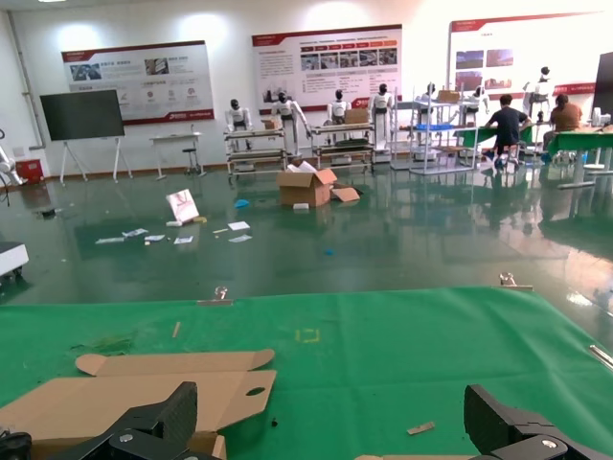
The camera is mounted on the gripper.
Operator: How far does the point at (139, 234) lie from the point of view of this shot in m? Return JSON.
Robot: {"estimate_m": 3.9}
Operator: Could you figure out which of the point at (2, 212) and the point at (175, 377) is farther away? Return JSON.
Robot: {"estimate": "point at (2, 212)"}
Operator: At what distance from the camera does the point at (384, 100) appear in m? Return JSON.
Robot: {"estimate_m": 6.4}
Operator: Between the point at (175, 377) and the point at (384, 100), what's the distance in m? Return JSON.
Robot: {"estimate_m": 6.5}
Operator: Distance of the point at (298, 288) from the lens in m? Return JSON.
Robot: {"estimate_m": 2.6}
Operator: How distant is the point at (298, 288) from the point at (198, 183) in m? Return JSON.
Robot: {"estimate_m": 4.0}
